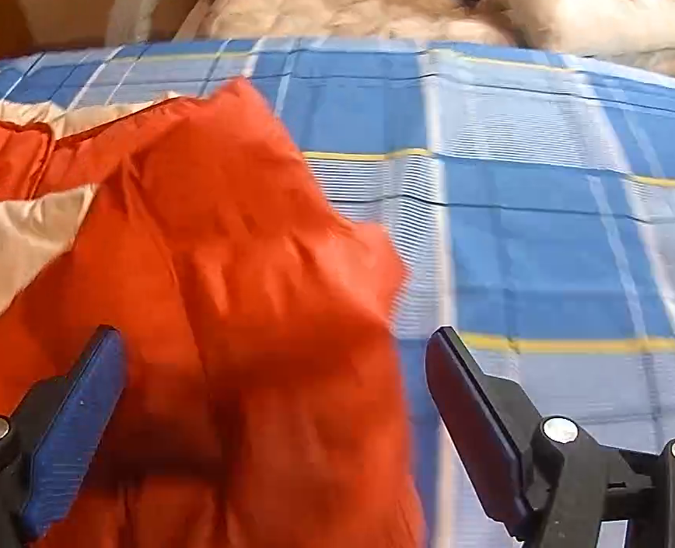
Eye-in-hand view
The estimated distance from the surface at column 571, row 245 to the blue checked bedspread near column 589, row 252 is 0.014 m.
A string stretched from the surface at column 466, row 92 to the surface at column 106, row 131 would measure 0.309 m.
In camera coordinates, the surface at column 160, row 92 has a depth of 0.411 m.
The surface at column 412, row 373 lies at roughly 0.258 m from the camera.
